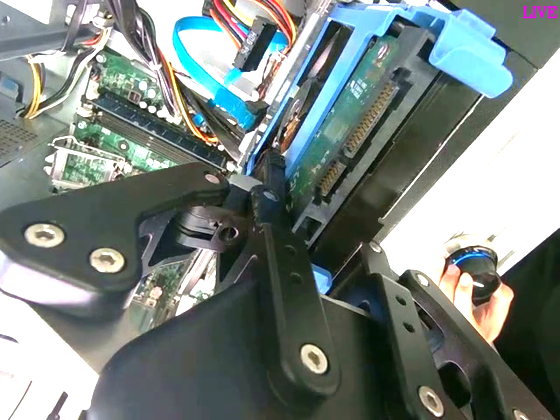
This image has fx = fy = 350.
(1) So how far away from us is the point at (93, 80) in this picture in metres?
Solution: 0.323 meters
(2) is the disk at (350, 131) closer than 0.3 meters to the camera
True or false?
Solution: true
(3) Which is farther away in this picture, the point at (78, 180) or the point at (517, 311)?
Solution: the point at (517, 311)
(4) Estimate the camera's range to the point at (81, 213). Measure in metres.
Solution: 0.072 meters
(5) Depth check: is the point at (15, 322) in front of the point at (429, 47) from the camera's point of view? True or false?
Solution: true
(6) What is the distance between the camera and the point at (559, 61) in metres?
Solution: 0.323 meters
